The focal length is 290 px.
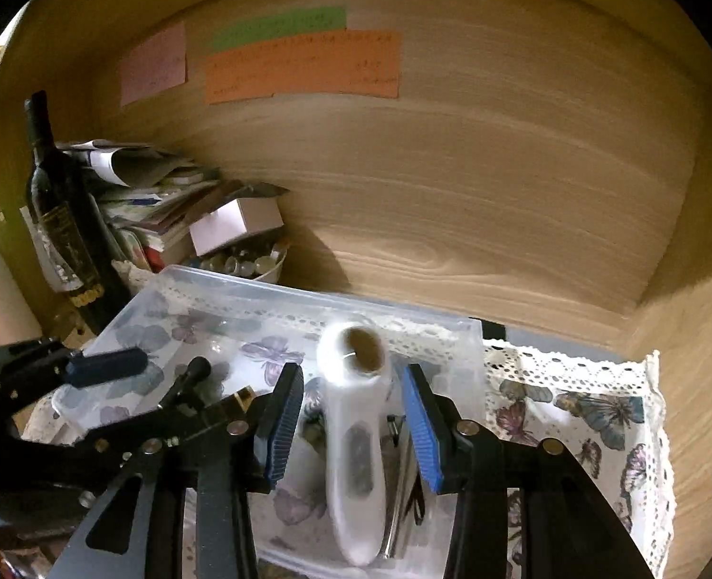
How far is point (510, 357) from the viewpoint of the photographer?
0.239m

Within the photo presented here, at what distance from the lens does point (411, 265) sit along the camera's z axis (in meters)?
0.304

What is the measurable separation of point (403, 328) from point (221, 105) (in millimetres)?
300

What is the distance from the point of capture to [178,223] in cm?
25.1

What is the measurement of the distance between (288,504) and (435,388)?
0.142 m

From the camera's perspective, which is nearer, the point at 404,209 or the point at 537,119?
the point at 537,119

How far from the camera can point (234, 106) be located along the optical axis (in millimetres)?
245

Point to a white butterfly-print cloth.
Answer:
[596,414]

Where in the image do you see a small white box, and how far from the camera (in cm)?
(235, 224), 24.6 cm

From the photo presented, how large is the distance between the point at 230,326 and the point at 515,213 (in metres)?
0.290

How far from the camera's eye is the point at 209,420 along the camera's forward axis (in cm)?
17.3

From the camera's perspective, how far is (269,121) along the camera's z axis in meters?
0.250

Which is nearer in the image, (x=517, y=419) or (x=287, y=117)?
(x=517, y=419)

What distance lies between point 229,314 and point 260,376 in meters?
0.075

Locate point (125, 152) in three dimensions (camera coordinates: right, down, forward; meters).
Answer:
(-0.223, -0.136, 0.196)

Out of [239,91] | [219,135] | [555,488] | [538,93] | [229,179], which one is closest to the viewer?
[555,488]

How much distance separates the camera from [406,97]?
0.679ft

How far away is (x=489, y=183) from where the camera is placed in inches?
9.06

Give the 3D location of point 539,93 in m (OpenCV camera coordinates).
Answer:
(0.150, -0.162, 0.165)
